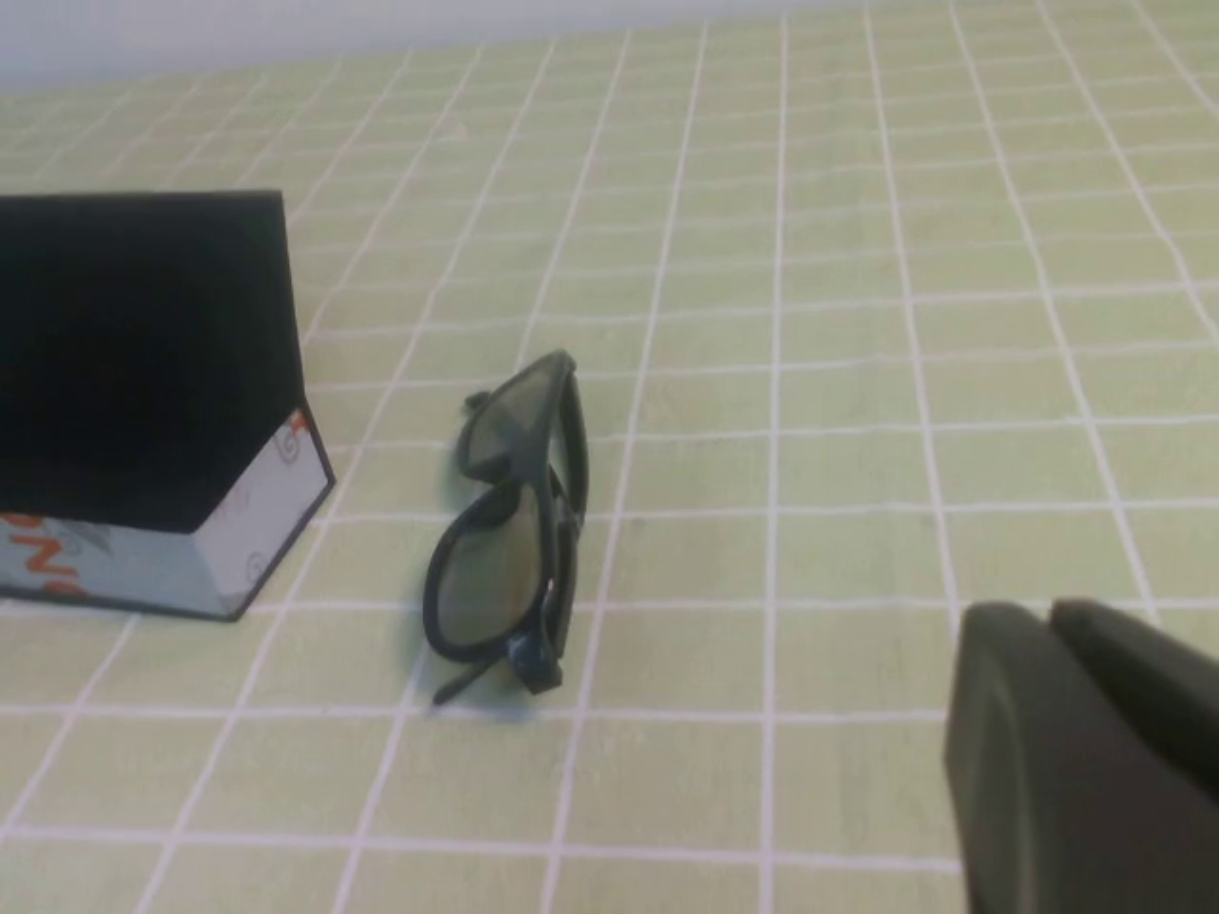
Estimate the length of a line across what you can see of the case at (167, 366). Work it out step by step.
Real size ~ 12.8 cm
Edges: (167, 195), (167, 612)
Size in the image = 612 - 195 = 417 px
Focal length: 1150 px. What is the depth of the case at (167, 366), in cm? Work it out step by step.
Distance = focal length * real size / size in the image = 1150 * 12.8 / 417 = 35.3 cm
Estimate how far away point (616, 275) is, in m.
0.496
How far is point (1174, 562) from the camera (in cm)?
31.4
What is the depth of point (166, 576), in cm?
34.5
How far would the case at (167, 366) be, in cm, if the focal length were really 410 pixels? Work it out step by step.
Distance = focal length * real size / size in the image = 410 * 12.8 / 417 = 12.6 cm
